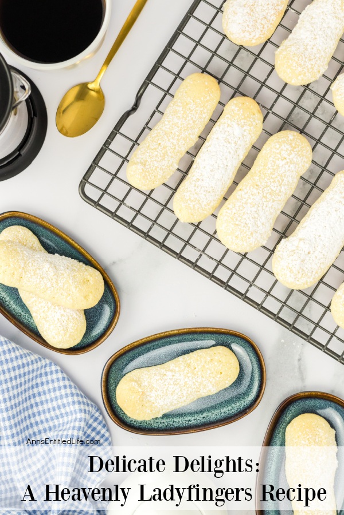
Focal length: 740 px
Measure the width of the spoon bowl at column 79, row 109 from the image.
about 32 millimetres
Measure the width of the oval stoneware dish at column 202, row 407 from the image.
about 81 millimetres
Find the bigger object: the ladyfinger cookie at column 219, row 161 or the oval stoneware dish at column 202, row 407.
the oval stoneware dish
